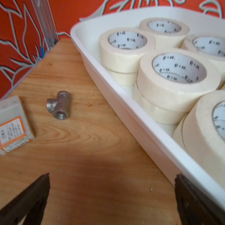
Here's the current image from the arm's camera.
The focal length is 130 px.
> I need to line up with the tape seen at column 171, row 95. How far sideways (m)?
Right 0.084 m
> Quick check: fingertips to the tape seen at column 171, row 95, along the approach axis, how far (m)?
0.099 m
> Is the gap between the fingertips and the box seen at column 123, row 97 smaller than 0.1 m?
Yes
